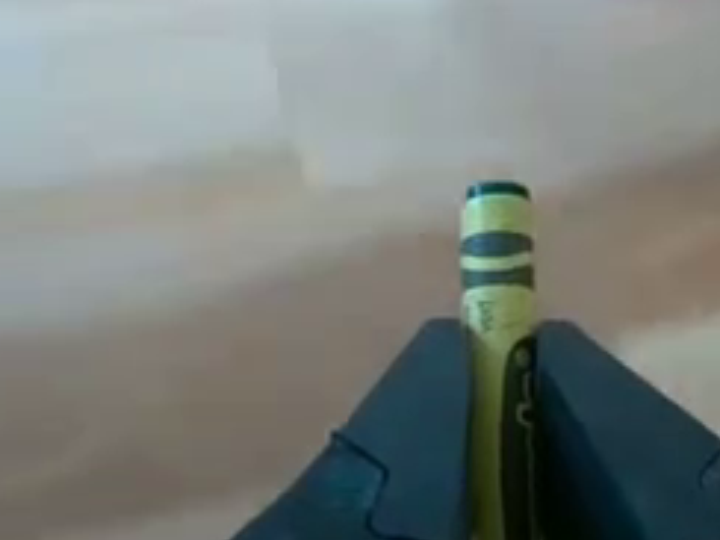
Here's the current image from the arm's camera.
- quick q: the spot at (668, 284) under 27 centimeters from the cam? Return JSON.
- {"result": true}
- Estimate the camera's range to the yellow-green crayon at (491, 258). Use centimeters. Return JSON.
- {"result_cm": 9.9}
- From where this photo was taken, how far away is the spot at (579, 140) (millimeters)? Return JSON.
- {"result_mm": 202}
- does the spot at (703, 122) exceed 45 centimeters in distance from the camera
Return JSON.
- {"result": false}
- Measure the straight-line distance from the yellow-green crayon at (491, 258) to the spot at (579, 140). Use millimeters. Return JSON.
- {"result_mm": 113}
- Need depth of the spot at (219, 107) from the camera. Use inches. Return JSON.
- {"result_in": 7.9}
